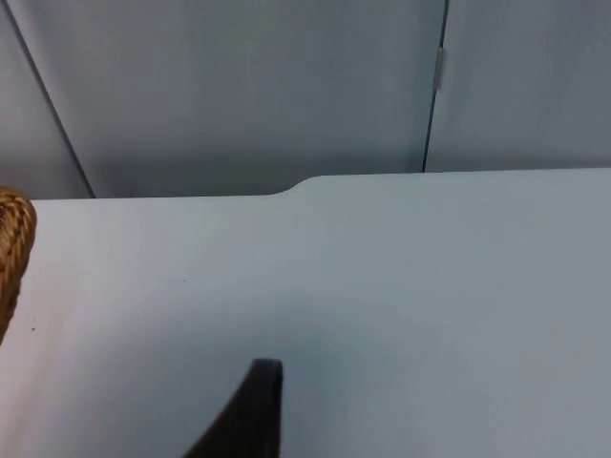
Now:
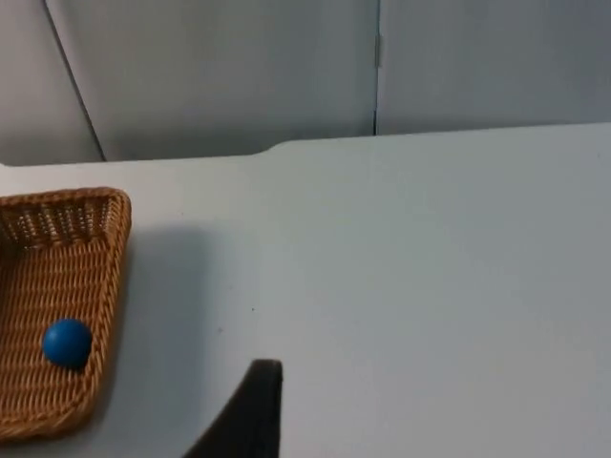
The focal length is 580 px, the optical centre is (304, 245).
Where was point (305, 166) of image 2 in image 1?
[340, 214]
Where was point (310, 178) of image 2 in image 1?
[346, 233]
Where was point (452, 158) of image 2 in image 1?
[528, 211]
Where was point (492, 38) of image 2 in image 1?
[589, 60]
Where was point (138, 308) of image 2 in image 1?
[123, 426]
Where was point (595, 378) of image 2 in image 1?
out of view
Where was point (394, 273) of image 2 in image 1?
[462, 387]
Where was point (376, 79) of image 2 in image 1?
[433, 105]
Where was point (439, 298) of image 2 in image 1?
[525, 432]
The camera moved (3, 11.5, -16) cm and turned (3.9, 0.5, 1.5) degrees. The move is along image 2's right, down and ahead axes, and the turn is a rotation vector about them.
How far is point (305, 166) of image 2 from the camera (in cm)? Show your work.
In image 1: (340, 214)
Lens distortion: small
Corrected for the turn = (340, 214) rotated by (-3.9, -0.5, -1.5) degrees = (335, 253)
Parallax in y = 253 - 166 = 87 px
Pixels from centre = 253 - 245 = 8 px
Depth = (focal length * move down - pixels from centre * move ahead) / parallax = (580 * 11.5 - 8 * (-16)) / 87 = (6670 - (-128)) / 87 = 6798 / 87 = 78.1 cm
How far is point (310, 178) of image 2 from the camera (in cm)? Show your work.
In image 1: (346, 233)
Lens distortion: small
Corrected for the turn = (346, 233) rotated by (-3.9, -0.5, -1.5) degrees = (341, 271)
Parallax in y = 271 - 178 = 93 px
Pixels from centre = 271 - 245 = 26 px
Depth = (focal length * move down - pixels from centre * move ahead) / parallax = (580 * 11.5 - 26 * (-16)) / 93 = (6670 - (-416)) / 93 = 7086 / 93 = 76.2 cm
